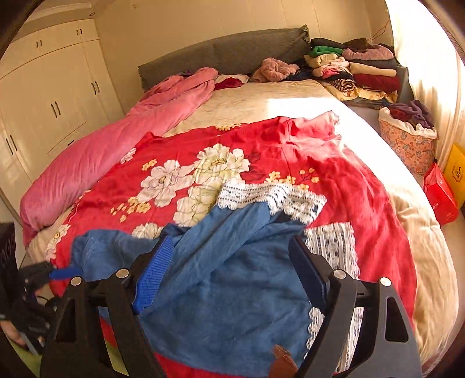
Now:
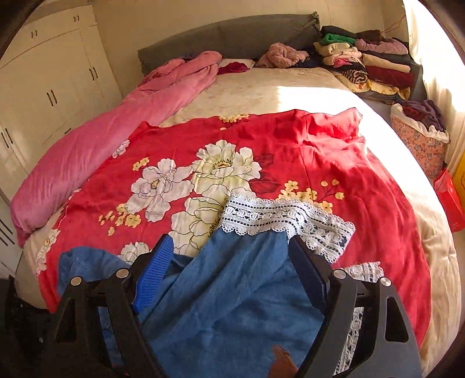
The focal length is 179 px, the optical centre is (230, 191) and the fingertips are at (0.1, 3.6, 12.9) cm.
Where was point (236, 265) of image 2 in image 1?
[228, 225]
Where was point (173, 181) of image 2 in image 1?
[178, 176]
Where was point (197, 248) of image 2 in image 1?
[198, 221]
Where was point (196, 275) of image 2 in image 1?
[197, 235]
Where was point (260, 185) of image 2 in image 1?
[249, 175]
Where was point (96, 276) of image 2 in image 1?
[109, 253]
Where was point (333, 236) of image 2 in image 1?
[306, 205]
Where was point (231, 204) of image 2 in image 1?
[225, 188]
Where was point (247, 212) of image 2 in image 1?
[238, 193]
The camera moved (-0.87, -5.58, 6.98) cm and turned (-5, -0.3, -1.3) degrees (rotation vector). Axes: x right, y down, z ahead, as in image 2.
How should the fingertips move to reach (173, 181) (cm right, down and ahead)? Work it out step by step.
Same point in image 1: (178, 176)
Lens distortion: small
Without the rotation = (178, 176) rotated by (5, 0.3, 1.3) degrees = (179, 159)
Shift in y = 159 - 181 = -22 px
Pixels from centre = 159 - 191 = -32 px
Depth = (focal length * move down - pixels from centre * move ahead) / shift = (179 * (-5.58) - (-32) * 6.98) / (-22) = (-998.82 - (-223.36)) / (-22) = -775.46 / (-22) = 35.2 cm
Right of the camera ~ -11.7 cm
Down from the camera ~ -2.1 cm
Offset = (right, down, depth) - fingertips = (-11.7, -2.1, 35.2) - (0.1, 3.6, 12.9) = (-11.8, -5.7, 22.3) cm
Between the fingers? no
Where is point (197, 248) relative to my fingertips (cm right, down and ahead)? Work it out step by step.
Same point in image 1: (198, 221)
Lens distortion: small
Without the rotation = (198, 221) rotated by (5, 0.3, 1.3) degrees = (199, 204)
Shift in y = 204 - 248 = -44 px
Pixels from centre = 204 - 191 = 13 px
Depth = (focal length * move down - pixels from centre * move ahead) / shift = (179 * (-5.58) - 13 * 6.98) / (-44) = (-998.82 - 90.74) / (-44) = -1089.56 / (-44) = 24.8 cm
Right of the camera ~ -4.8 cm
Down from the camera ~ 8.4 cm
Offset = (right, down, depth) - fingertips = (-4.8, 8.4, 24.8) - (0.1, 3.6, 12.9) = (-4.9, 4.8, 11.9) cm
Between the fingers? no
